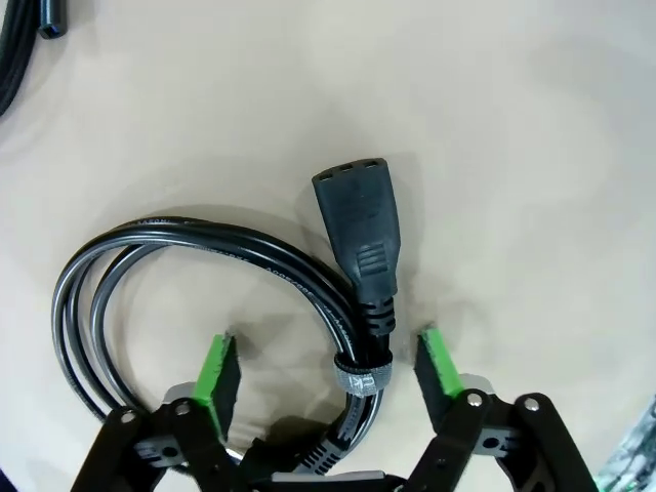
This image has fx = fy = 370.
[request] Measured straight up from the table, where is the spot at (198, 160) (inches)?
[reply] 0.0 inches.
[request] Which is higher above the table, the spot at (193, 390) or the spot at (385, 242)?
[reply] The spot at (193, 390).
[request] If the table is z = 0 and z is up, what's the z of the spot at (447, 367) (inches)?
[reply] 1.1 inches.
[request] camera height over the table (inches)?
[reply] 4.8 inches.
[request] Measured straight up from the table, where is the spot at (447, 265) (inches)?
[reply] 0.0 inches.
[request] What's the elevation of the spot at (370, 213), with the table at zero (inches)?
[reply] 0.7 inches.
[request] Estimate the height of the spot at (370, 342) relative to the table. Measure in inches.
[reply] 0.6 inches.
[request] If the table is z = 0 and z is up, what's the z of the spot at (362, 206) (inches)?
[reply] 0.7 inches.
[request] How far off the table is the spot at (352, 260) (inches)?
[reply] 0.7 inches.
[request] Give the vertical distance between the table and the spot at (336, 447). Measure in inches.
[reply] 1.0 inches.
